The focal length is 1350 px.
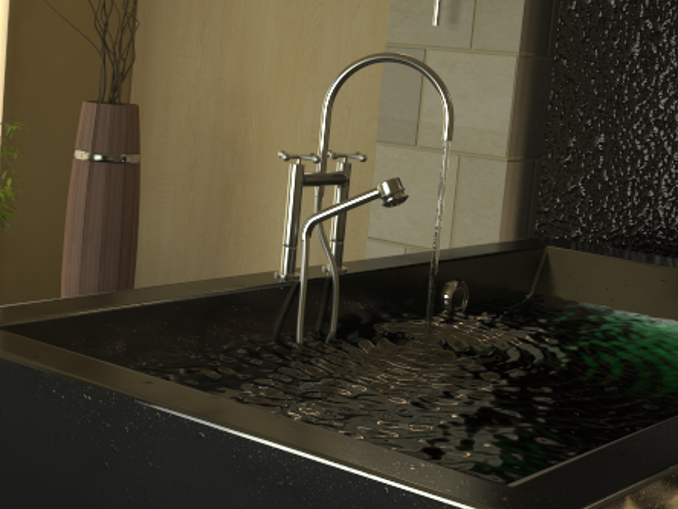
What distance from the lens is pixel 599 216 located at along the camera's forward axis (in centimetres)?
395

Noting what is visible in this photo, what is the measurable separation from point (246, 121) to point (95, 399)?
3.34m

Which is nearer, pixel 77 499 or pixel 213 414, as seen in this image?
pixel 213 414

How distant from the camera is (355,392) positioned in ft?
7.65

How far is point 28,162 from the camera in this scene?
498 cm

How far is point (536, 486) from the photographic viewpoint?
1538mm

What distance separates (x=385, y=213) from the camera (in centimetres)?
433

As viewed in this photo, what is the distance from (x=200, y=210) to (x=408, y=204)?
3.86ft

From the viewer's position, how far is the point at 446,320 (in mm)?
3037

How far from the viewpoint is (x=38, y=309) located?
217 centimetres

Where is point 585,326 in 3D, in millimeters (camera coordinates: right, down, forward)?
(548, 159, 3144)

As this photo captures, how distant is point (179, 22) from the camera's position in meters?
5.19

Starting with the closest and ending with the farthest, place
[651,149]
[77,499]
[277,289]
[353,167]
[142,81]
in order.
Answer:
1. [77,499]
2. [277,289]
3. [651,149]
4. [353,167]
5. [142,81]

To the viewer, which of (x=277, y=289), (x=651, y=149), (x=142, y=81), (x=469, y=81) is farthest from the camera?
(x=142, y=81)

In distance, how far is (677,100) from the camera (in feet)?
12.5

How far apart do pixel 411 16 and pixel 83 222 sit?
1.22 meters

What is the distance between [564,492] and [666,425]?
1.28 feet

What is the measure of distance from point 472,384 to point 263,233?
2.61 metres

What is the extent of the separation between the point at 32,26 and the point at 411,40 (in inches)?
59.4

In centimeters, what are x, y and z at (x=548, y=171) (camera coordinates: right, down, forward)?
(60, -24, 402)

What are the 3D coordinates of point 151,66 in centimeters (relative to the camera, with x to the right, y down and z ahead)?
(-74, -74, 529)

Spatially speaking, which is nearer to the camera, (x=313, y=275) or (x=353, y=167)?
(x=313, y=275)
